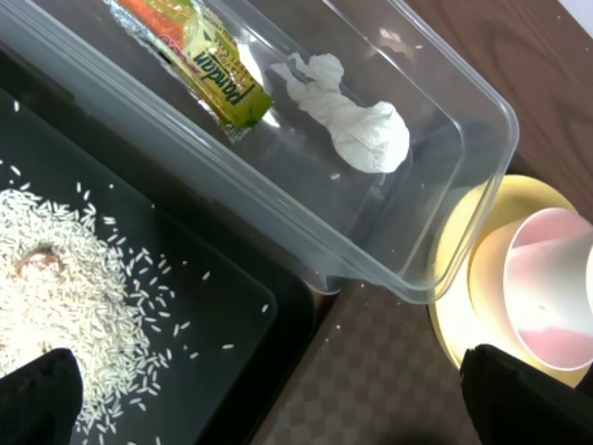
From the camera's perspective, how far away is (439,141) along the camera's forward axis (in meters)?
0.284

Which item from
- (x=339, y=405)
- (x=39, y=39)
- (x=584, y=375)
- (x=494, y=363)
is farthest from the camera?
(x=584, y=375)

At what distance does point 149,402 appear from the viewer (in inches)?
9.76

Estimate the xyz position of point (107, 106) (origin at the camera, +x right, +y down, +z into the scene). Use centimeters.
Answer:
(-9.4, -5.8, 20.3)

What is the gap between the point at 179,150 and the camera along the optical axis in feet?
0.677

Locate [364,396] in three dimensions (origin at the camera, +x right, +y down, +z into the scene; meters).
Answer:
(0.047, 0.123, 0.303)

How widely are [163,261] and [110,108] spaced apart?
0.322 feet

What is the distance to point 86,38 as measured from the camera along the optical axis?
0.835ft

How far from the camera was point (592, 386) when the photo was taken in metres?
0.391

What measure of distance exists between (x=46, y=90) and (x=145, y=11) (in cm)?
7.9

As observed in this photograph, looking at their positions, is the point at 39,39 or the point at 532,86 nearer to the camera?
the point at 39,39

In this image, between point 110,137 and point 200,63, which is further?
point 200,63

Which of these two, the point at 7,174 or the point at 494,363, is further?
the point at 7,174

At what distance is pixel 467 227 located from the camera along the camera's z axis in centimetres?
22.8

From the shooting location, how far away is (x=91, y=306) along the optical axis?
0.786 ft

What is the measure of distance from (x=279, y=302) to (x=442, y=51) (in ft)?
0.589

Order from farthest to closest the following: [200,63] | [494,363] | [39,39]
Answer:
1. [200,63]
2. [39,39]
3. [494,363]

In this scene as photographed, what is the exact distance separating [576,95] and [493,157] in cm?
26.2

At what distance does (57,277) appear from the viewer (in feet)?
0.768

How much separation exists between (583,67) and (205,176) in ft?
1.376

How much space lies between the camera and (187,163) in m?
0.219

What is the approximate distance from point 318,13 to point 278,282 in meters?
0.170

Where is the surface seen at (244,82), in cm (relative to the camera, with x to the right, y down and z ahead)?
(-3.4, -9.0, 27.1)
